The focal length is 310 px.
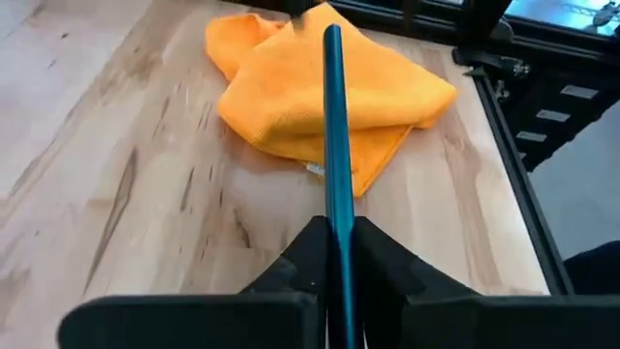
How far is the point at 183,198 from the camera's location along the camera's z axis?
8.46 inches

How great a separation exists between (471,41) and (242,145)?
1.043 feet

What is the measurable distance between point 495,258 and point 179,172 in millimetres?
238

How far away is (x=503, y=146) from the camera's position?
29.5 cm

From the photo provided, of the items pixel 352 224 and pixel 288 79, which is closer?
pixel 352 224

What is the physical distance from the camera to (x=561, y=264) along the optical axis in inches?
9.03

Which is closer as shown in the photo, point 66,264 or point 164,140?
point 66,264

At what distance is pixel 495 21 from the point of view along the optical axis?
361 millimetres

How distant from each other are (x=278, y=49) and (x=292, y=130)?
7.6 cm

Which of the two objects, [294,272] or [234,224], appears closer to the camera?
[294,272]

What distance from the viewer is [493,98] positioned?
34.1cm

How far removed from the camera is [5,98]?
23.9 centimetres

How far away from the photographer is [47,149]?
0.719ft

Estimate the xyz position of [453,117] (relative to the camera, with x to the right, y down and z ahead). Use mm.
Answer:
(140, -60, 310)

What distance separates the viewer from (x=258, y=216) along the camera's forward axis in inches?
8.53

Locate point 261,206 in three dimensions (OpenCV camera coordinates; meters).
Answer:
(-0.036, 0.020, 0.221)

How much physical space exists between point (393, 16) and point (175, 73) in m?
0.261
